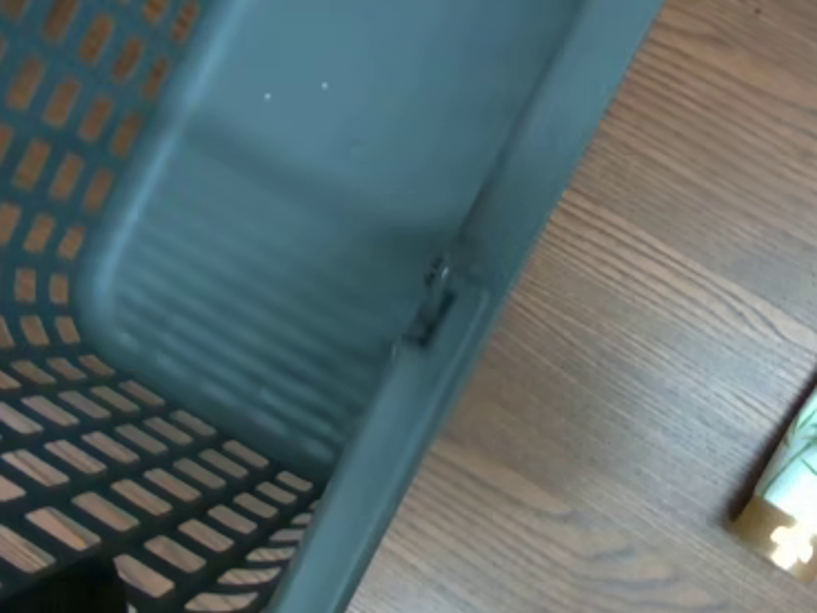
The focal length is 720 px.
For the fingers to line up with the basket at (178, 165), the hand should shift 20.6 centimeters to the left.
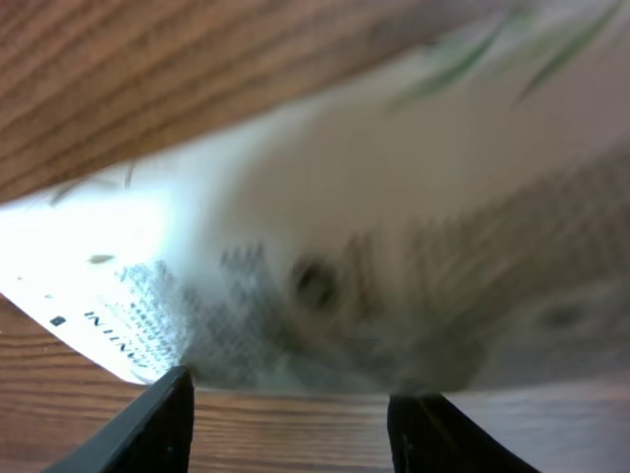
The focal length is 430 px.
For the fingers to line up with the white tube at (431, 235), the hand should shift 3.3 centimeters to the right.
